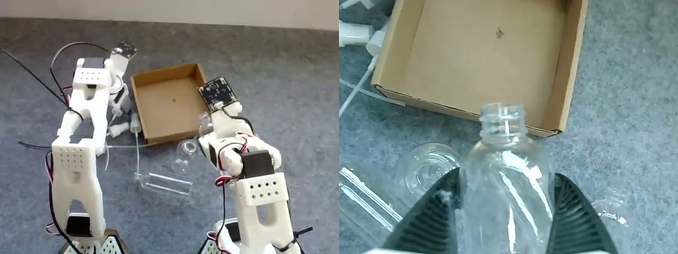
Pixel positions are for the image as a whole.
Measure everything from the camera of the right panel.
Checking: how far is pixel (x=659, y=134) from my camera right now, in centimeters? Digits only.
26.6
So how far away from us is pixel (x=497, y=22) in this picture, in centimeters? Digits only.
26.2
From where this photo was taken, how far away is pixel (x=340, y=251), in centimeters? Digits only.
20.9
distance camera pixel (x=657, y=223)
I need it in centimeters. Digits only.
24.9
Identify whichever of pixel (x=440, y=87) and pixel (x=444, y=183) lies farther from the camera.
pixel (x=440, y=87)
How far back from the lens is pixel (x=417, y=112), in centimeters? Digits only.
23.7
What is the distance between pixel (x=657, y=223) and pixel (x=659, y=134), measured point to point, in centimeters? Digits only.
9.0
